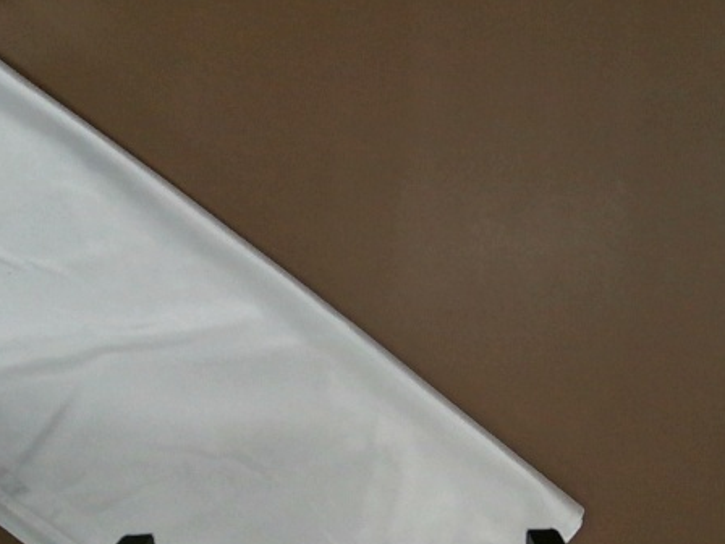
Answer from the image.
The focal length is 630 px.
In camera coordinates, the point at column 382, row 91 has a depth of 51.4 centimeters.
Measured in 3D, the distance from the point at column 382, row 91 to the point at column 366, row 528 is 35.8 centimeters.
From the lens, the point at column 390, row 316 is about 51.1 centimeters away.
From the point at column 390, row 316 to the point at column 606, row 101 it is 24.6 centimeters.
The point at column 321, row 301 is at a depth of 51.1 centimeters.
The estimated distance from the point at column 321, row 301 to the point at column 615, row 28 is 32.4 centimeters.
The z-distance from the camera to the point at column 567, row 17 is 50.9 centimeters.
